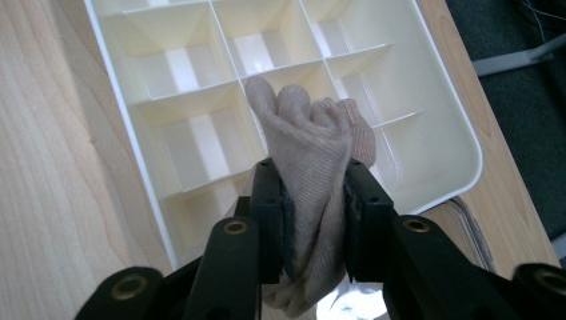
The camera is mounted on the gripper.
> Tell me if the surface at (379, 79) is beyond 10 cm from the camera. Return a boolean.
true
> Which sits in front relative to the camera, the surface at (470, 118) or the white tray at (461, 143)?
white tray at (461, 143)
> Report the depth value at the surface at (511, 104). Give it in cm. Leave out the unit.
127.1
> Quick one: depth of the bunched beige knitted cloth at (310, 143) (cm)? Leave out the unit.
8.1
